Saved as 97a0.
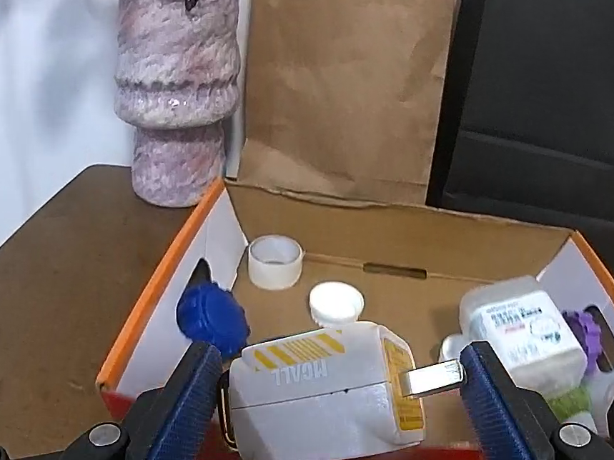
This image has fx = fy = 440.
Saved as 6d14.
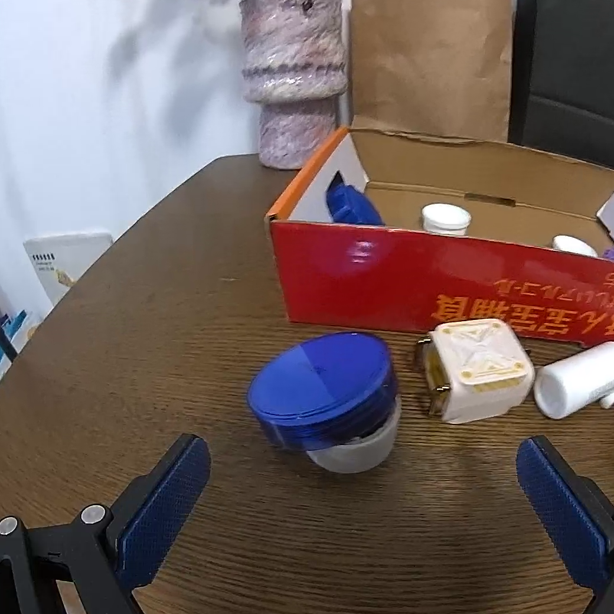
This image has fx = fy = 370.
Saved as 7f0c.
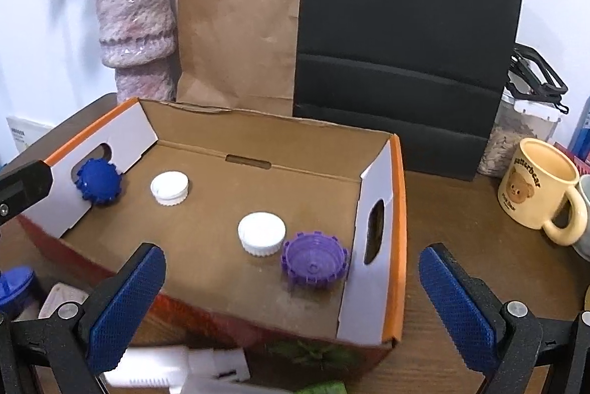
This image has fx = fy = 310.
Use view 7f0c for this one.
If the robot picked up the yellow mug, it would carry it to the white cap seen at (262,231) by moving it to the left in the frame.
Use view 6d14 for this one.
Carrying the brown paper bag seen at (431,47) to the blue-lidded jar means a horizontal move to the left in the frame.
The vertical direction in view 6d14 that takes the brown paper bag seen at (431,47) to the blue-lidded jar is down.
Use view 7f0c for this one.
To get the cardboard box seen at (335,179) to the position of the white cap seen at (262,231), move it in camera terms 2.9 inches left, 1.5 inches down and 3.6 inches back.
